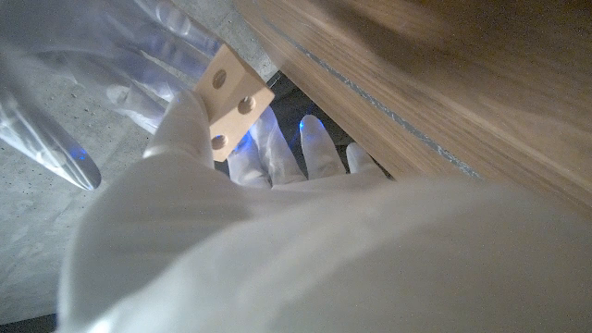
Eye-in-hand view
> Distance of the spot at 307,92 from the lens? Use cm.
60.4
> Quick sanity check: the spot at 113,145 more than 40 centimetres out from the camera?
Yep.
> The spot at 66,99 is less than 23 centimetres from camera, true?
Nope.
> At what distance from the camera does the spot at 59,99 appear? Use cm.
53.2
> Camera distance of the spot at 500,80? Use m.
0.123
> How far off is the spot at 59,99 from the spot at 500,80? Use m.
0.840
